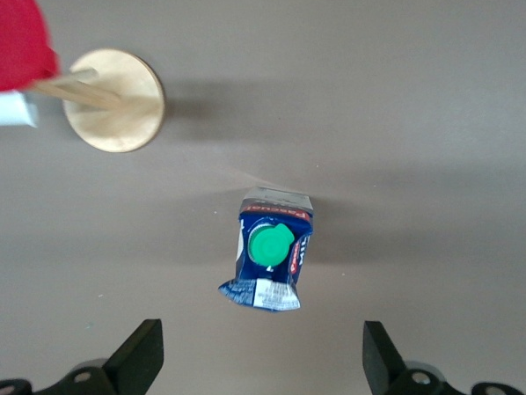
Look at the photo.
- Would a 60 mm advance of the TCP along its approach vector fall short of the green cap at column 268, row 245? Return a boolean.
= True
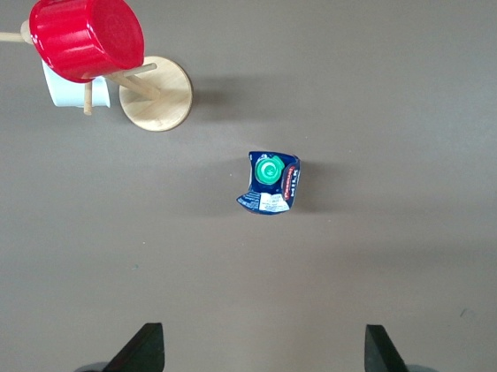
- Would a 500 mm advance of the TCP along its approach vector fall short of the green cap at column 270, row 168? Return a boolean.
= False
